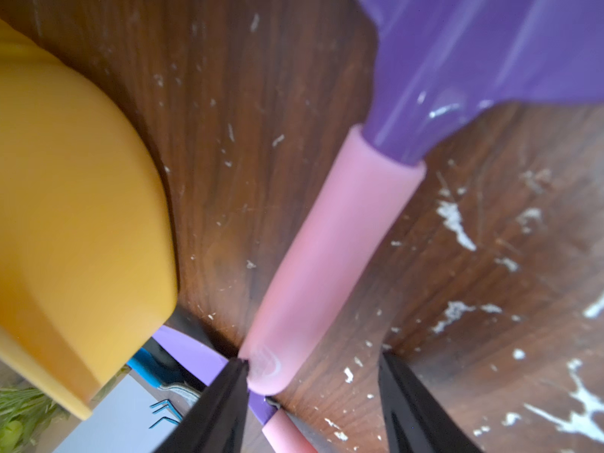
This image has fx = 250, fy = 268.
Check whether the yellow plastic bin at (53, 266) lies right of the TCP. Nope
Distance of the yellow plastic bin from the lens? Roughly is fine. It's about 0.09 m away.
Is it an upward or downward move in the gripper's image to point at the yellow plastic bin? Go up to aim at the yellow plastic bin.
